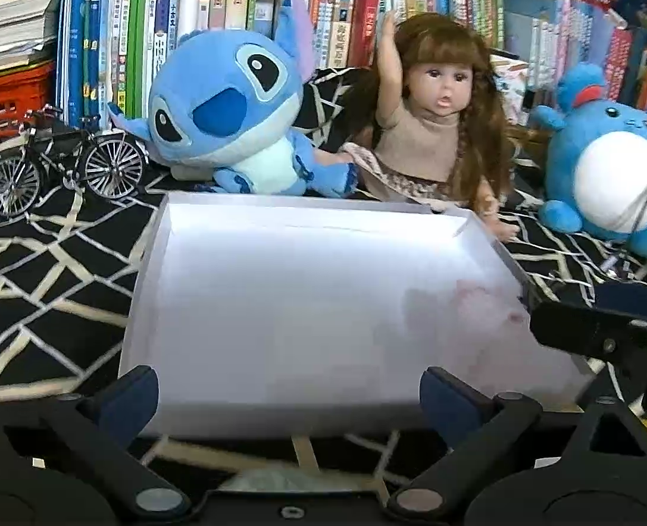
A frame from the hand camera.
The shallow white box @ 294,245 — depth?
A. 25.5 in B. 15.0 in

B.

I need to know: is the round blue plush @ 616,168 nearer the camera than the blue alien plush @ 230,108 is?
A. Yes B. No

B.

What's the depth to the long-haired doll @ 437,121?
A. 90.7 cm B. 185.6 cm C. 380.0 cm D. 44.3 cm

D.

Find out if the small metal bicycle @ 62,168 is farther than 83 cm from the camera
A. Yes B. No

B.

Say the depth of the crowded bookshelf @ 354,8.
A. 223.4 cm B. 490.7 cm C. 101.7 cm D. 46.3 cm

D.

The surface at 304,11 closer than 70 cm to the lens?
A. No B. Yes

B.

